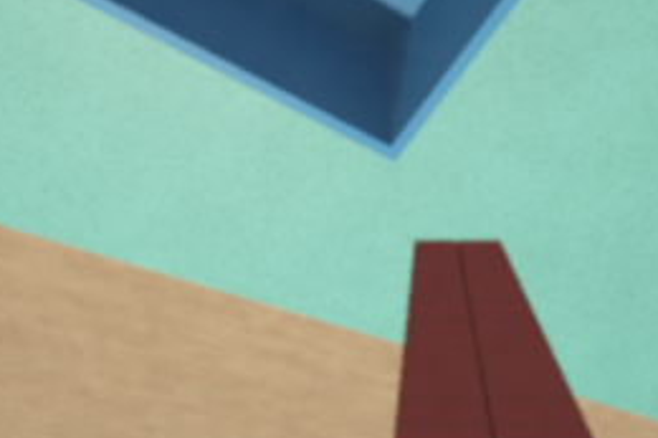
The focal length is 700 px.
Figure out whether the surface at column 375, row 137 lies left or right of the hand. Left
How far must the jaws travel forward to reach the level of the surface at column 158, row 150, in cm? 18.4cm
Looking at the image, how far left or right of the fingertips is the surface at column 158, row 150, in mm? 113mm left
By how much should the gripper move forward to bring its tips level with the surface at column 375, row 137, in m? 0.113m
